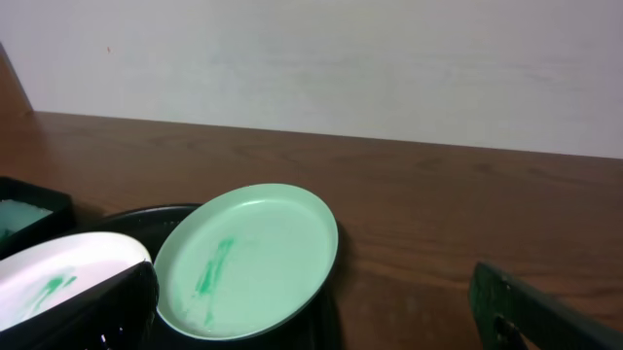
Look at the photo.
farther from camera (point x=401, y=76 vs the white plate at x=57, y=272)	point x=401, y=76
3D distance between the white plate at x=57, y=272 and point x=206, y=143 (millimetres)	339
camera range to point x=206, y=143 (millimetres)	618
